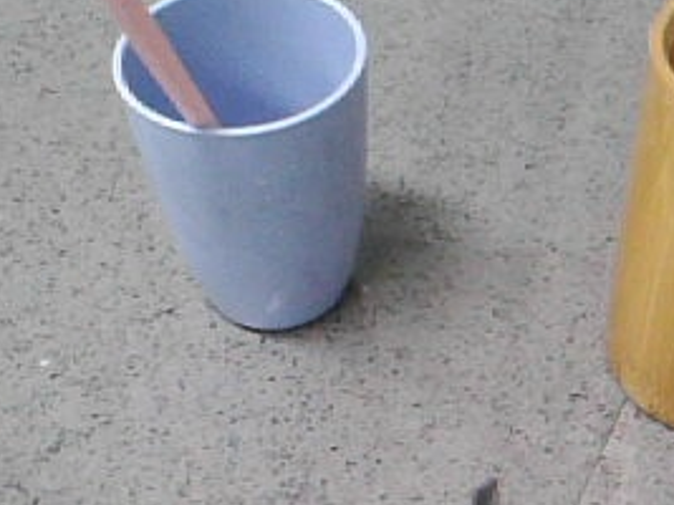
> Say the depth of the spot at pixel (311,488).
~40.5 centimetres.
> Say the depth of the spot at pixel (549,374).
~43.0 centimetres.
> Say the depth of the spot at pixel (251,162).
~37.5 centimetres.
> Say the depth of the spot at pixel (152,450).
~42.0 centimetres.
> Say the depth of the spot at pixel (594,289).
~45.6 centimetres.
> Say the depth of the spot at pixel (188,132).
~37.0 centimetres.
